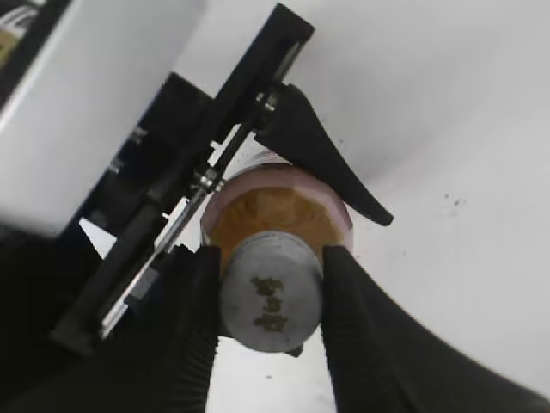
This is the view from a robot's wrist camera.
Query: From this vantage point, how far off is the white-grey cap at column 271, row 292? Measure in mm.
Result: 107 mm
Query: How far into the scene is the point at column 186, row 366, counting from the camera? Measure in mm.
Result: 75 mm
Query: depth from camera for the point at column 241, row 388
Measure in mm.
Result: 345 mm
